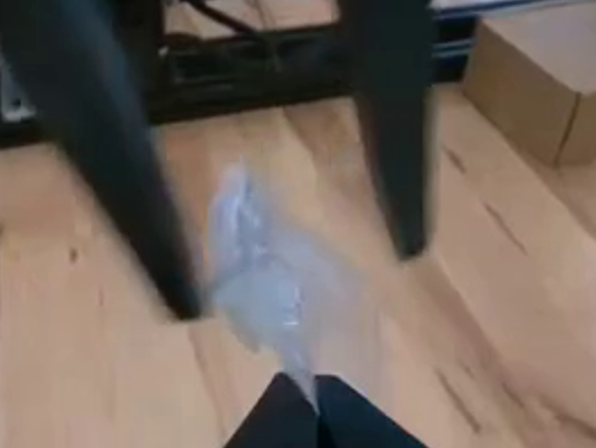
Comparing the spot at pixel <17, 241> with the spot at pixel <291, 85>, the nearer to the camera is the spot at pixel <17, 241>.
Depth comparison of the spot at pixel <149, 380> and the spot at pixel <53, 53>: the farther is the spot at pixel <149, 380>.
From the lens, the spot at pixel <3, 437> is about 29.7 cm away.
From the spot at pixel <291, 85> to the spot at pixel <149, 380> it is 25.1 cm.
